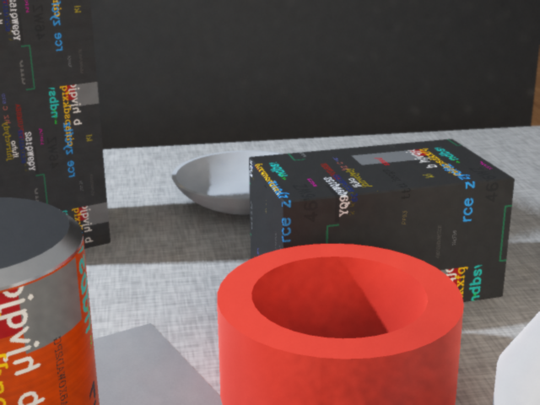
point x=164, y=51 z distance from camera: 75.8 centimetres
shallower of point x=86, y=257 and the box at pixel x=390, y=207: The box at pixel x=390, y=207
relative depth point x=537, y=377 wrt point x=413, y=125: -58.1 centimetres
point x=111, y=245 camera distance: 53.8 centimetres
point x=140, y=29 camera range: 74.8 centimetres
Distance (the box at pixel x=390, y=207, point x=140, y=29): 39.3 centimetres
